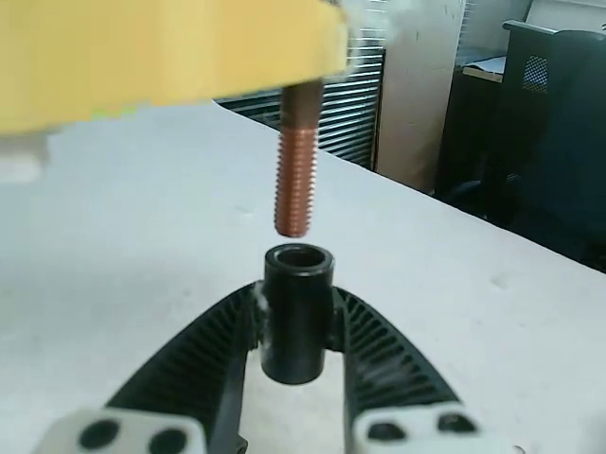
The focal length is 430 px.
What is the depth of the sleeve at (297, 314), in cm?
12.6
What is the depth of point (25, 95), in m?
0.048
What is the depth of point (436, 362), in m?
0.283
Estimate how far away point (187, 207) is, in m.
0.414
